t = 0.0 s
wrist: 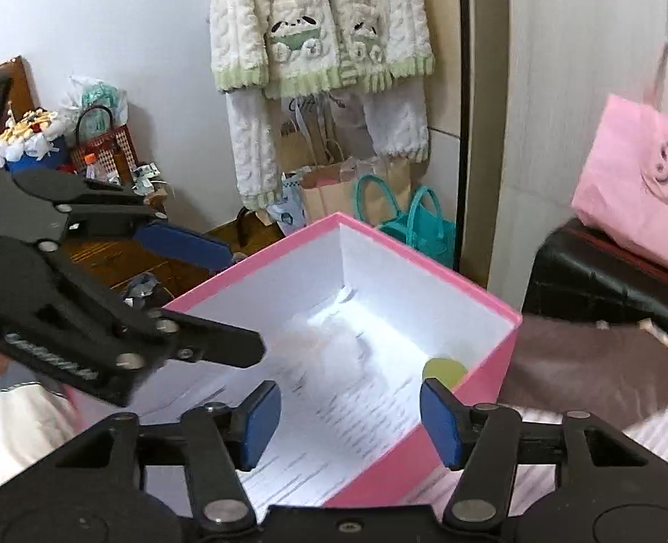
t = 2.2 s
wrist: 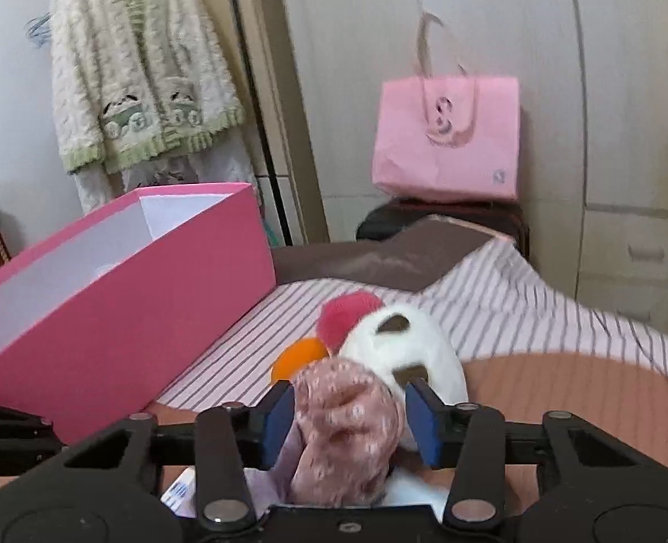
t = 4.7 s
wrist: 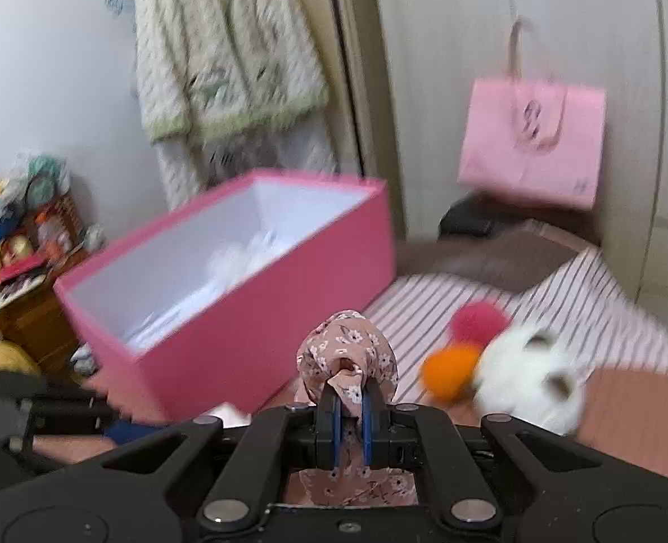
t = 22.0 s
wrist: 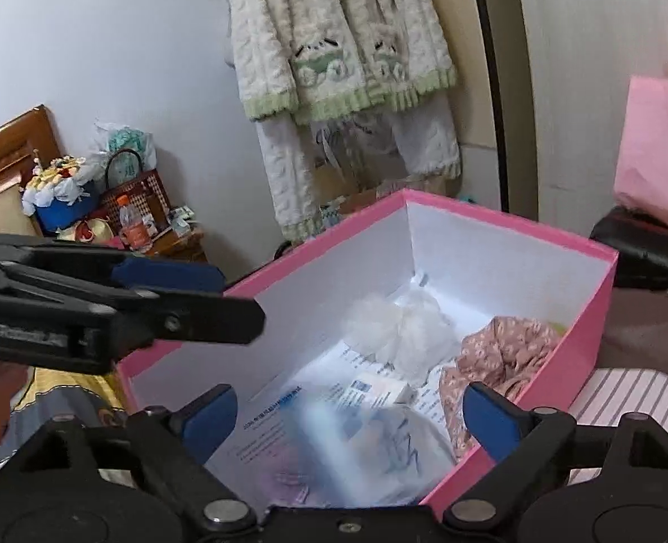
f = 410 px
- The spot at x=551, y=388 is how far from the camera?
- 0.201 meters.
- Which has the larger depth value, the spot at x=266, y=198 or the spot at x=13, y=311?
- The spot at x=266, y=198.
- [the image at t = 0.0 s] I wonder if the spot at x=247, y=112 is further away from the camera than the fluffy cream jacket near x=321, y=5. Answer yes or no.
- Yes.
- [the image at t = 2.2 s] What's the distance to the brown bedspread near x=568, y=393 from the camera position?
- 0.233 meters.
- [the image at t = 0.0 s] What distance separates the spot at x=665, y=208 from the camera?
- 0.561 meters.
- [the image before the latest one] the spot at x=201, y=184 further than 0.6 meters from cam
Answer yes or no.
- Yes.
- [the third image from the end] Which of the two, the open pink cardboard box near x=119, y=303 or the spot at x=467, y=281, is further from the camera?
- The spot at x=467, y=281.
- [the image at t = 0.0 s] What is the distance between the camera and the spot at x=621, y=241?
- 0.653 meters.
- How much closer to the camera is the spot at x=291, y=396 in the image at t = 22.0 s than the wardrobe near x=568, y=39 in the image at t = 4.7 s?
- 0.379 meters.
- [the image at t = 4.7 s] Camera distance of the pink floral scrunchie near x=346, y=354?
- 0.130 meters.
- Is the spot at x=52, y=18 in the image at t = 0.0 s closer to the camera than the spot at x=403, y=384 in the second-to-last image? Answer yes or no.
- No.
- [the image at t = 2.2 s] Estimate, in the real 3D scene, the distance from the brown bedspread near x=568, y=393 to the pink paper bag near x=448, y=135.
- 0.678 meters.
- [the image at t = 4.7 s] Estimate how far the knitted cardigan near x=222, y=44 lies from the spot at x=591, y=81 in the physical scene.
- 0.912 meters.
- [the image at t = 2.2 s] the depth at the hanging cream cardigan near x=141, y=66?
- 0.960 meters.
